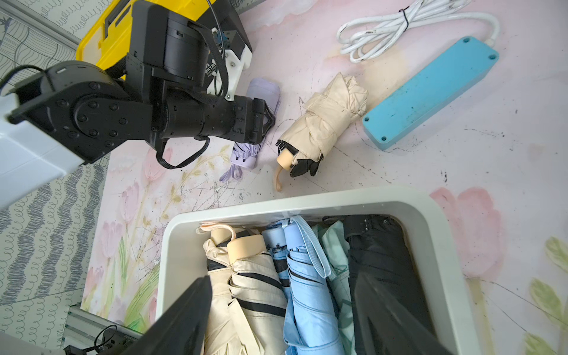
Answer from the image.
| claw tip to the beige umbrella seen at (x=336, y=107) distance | 248mm |
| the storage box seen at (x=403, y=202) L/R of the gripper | right |
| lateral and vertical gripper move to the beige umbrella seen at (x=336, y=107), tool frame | right 76mm, up 40mm |
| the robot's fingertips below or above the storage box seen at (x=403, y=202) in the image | below |
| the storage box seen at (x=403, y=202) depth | 150mm |
